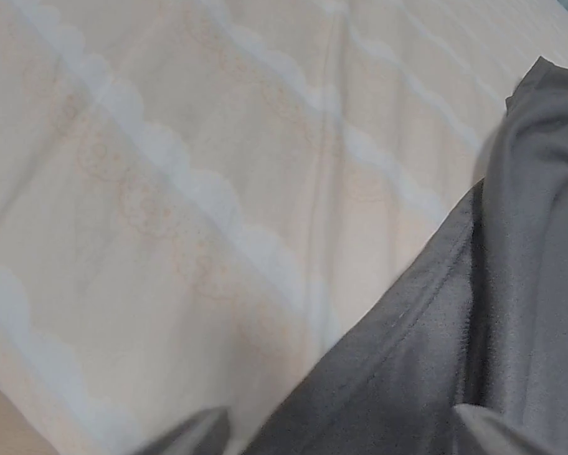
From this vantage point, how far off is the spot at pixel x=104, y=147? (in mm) 111 mm
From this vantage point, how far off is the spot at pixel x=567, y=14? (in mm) 635 mm
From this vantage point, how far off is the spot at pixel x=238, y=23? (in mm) 157 mm
